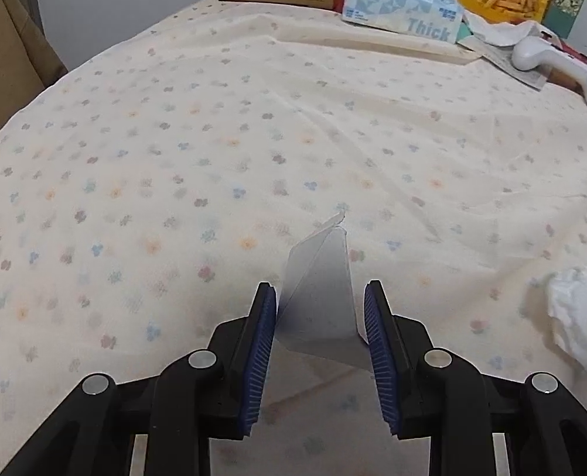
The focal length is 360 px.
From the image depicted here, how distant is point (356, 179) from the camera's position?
0.689 feet

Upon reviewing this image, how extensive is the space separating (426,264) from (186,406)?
141 mm

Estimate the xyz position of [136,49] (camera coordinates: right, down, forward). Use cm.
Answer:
(-15.8, -17.9, 29.5)

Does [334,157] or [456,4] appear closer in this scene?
[334,157]

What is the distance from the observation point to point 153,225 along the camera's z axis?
180mm

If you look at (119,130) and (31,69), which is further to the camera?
(31,69)

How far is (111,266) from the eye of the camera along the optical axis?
16.4 centimetres

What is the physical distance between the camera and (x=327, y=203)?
0.197 m

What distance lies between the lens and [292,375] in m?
0.140

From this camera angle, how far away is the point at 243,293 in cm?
16.1

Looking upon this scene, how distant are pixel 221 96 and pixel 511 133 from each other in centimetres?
23.0

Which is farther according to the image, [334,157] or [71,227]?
[334,157]

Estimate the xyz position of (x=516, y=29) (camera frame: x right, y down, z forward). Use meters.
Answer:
(0.319, -0.294, 0.380)

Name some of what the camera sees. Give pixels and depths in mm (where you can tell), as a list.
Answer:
- small folded wrapper (317, 272)
- blue tissue box (399, 9): 331 mm
- floral tablecloth (177, 155): 213 mm

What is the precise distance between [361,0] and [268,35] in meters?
0.127

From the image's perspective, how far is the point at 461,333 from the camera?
0.154m

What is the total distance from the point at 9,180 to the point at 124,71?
14.7 cm

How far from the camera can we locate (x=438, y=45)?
12.48 inches
